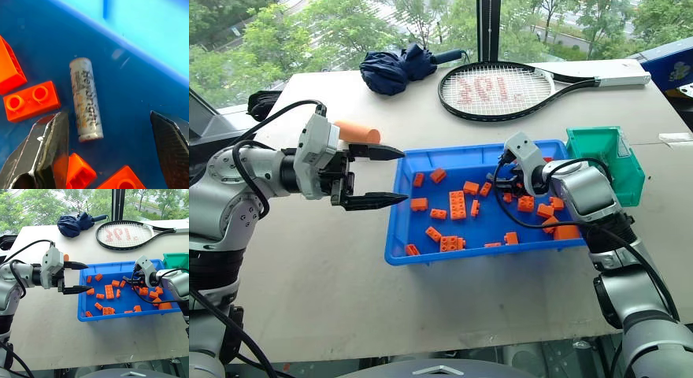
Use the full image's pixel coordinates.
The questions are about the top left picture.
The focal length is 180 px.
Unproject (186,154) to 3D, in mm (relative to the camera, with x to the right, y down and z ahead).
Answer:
(33, 22, 66)

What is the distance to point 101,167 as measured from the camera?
100 mm

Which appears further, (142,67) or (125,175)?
(142,67)

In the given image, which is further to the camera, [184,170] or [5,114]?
[5,114]

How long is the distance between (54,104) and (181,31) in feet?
0.25

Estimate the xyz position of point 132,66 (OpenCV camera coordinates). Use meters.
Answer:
(0.024, -0.017, 0.113)

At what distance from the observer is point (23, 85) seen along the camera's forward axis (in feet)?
0.38

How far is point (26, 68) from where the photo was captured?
0.388 ft

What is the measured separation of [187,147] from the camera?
0.221 ft

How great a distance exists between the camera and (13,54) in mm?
116

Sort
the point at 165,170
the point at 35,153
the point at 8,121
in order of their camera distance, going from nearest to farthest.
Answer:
the point at 35,153, the point at 165,170, the point at 8,121

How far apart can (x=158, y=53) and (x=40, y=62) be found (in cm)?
7.5

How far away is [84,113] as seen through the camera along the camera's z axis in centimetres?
10.0

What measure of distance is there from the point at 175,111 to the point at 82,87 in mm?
55

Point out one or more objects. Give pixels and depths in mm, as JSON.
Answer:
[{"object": "battery", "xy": [86, 100], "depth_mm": 103}]

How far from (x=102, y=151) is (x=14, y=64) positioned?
7.4 cm

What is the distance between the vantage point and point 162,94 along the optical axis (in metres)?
0.11

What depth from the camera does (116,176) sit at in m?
0.09
